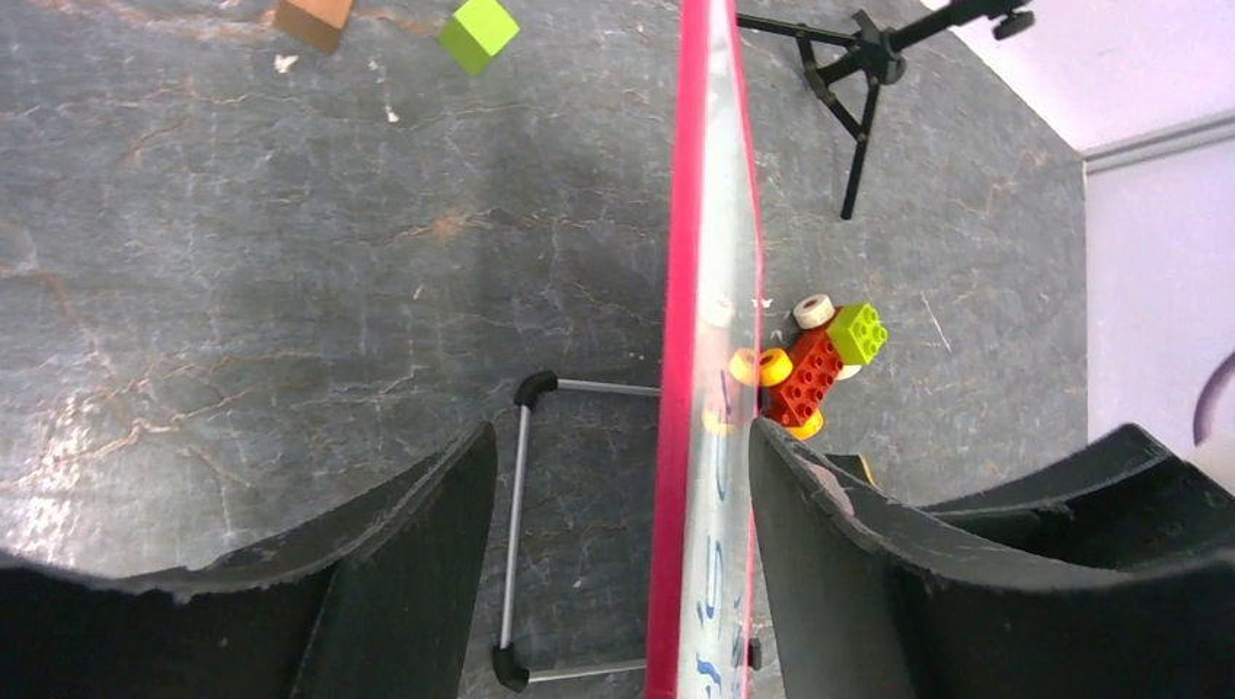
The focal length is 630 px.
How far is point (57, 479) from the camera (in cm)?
21.9
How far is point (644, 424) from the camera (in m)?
0.372
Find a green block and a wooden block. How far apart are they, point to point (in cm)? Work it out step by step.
Green block: at (855, 328), depth ≈ 42.2 cm
Wooden block: at (315, 32), depth ≈ 27.0 cm
Gap in the image plane ≈ 31.3 cm
Depth gap = 42.2 - 27.0 = 15.2 cm
Straight-line distance = sqrt(gap in the image plane^2 + depth gap^2) = sqrt(31.3^2 + 15.2^2) = 34.8 cm
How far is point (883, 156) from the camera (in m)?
0.544
